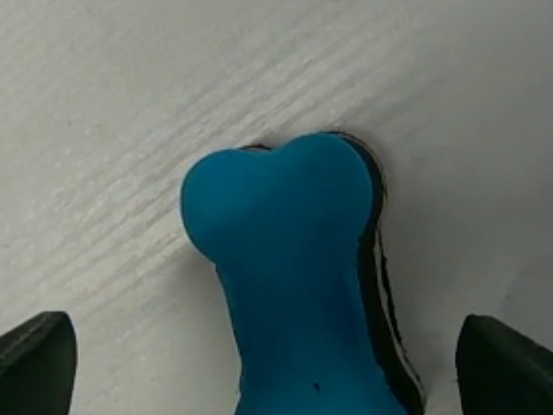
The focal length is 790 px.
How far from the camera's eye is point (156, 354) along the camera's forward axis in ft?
0.589

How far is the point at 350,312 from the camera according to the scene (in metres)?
0.147

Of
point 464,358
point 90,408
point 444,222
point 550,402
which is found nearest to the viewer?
point 550,402

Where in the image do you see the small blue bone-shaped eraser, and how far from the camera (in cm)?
(300,344), 14.8 cm

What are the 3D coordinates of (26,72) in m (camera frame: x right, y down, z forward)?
(-0.057, -0.030, 0.178)

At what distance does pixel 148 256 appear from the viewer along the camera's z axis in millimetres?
177

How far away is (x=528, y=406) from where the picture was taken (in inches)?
4.19

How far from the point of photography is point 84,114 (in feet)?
0.577

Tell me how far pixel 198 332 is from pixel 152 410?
23mm

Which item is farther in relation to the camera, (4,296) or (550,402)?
(4,296)

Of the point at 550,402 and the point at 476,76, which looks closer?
the point at 550,402

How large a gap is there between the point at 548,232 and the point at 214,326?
0.074 m

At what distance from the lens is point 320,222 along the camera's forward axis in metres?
0.144

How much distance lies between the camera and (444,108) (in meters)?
0.159

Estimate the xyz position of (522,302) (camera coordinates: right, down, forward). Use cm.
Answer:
(5.0, 1.9, 16.0)

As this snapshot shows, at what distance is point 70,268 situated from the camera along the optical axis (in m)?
0.181

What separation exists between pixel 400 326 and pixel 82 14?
0.097m

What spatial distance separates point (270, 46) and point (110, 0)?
37mm
